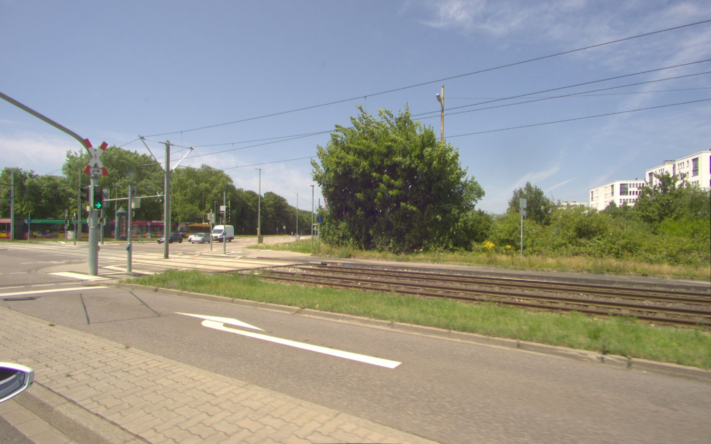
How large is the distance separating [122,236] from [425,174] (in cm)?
5515

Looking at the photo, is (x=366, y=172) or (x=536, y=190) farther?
(x=536, y=190)

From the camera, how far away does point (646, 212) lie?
1258 inches

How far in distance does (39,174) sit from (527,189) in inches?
3765

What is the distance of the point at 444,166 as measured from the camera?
23.2 metres

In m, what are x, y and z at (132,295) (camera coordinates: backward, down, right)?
(-8.99, 1.58, -5.54)

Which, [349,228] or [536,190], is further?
[536,190]

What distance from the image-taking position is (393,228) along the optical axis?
25685 mm

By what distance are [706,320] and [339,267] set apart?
44.4ft

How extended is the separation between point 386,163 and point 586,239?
12.3 meters

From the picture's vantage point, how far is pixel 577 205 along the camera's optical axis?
72.0ft

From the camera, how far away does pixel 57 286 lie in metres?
10.1

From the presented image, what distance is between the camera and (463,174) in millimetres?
24696

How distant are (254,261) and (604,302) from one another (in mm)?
16792

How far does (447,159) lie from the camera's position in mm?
23821

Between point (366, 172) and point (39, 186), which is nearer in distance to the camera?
point (366, 172)

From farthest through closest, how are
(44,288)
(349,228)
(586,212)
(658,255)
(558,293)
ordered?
(349,228) > (586,212) > (658,255) > (558,293) > (44,288)

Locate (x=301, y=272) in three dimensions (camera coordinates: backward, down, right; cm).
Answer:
(-1493, 175, -223)

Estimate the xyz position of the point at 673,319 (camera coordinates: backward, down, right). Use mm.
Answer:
(-8117, 1937, 7080)

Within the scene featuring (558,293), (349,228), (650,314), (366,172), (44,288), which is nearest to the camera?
(650,314)

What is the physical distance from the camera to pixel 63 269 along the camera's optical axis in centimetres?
1459

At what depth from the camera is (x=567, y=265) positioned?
1864cm

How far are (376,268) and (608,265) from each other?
445 inches
